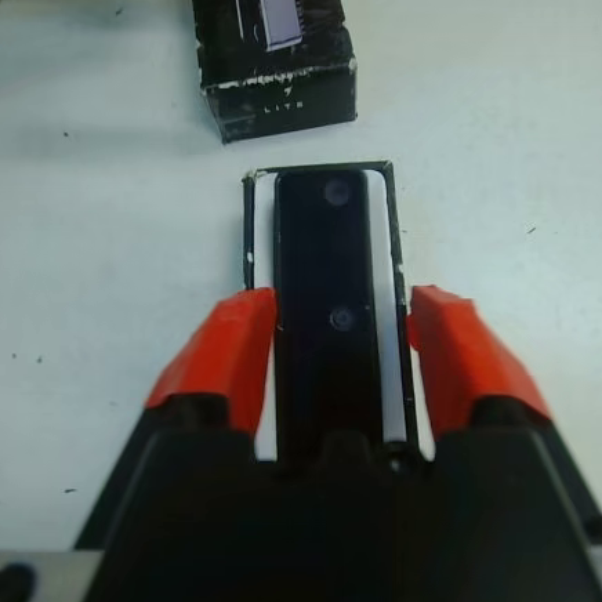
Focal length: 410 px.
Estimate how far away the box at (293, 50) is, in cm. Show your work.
True size: about 5.4 cm
Opposite edges: (199, 61), (350, 45)
Size in the image = sqrt((350 - 199)^2 + (61 - 45)^2) = 152 px
Distance from the camera = focal length * true size / size in the image = 410 * 5.4 / 152 = 14.6 cm
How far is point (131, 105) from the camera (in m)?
0.172
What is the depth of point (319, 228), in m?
0.127
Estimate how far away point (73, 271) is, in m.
0.151
